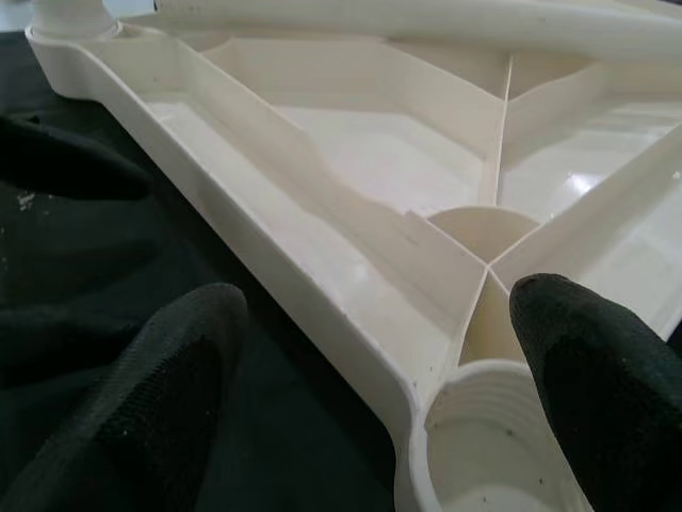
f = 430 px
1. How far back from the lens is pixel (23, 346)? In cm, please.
12.1cm
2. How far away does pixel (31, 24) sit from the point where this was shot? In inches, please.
10.9in
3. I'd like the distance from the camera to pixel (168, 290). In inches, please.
6.9in
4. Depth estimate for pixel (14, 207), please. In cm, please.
20.6cm
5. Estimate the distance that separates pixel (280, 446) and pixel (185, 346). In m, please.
0.079m
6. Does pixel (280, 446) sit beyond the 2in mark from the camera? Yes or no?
Yes
